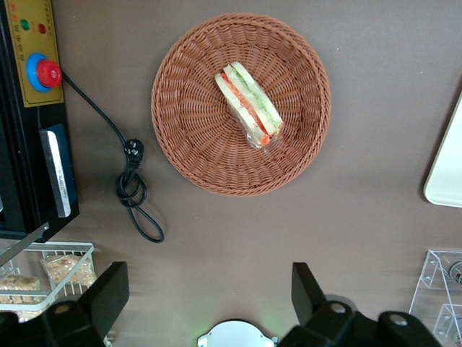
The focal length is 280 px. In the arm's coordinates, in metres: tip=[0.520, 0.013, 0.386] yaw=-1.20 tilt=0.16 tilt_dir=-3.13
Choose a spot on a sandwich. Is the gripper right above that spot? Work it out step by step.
Sandwich: pixel (254, 108)
Going straight down, the gripper lands at: (236, 143)
Gap right in the image ≈ 0.031 m
Gap up in the image ≈ 0.068 m
Image right, in the arm's axes = (cos(yaw), sin(yaw)) = (cos(-1.20), sin(-1.20)) = (0.362, -0.932)
Image up, in the arm's axes = (-sin(yaw), cos(yaw)) = (0.932, 0.362)
Move = gap right × image right + gap up × image up = 0.031 × (0.362, -0.932) + 0.068 × (0.932, 0.362) = (0.075, -0.004) m
Target = tip + move = (0.520, 0.013) + (0.075, -0.004) = (0.595, 0.009) m
Length of the move = √(0.075² + (-0.004)²) = 0.075 m
Lined up (within 0.02 m)? 0.075 ≥ 0.02, so no
